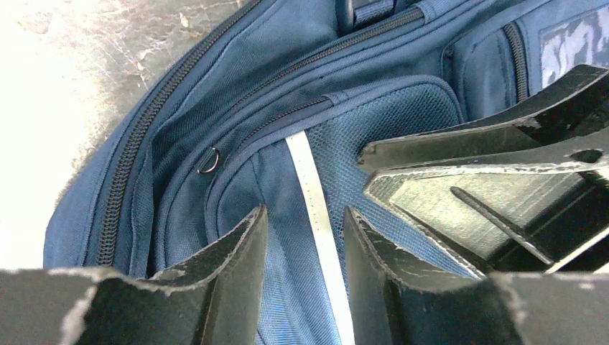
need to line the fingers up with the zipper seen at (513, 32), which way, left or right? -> That's right.
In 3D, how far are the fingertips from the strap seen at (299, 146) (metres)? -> About 0.032 m.
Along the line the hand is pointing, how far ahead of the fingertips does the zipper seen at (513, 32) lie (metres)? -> Looks like 0.097 m.
